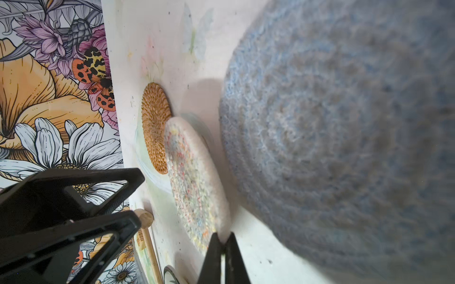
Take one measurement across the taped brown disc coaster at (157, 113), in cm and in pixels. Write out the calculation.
Actual size ≈ 10.6 cm
Edge pixels: (156, 83), (156, 170)
Size in pixels = 170 - 83 = 87 px
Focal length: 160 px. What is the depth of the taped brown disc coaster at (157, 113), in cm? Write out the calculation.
Depth = focal length × actual size / size in pixels = 160 × 10.6 / 87 = 19.5 cm
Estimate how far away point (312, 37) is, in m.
0.059
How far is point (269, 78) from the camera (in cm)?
7.4
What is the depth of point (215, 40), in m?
0.104
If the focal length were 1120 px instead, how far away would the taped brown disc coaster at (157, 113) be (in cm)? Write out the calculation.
Depth = focal length × actual size / size in pixels = 1120 × 10.6 / 87 = 136.5 cm
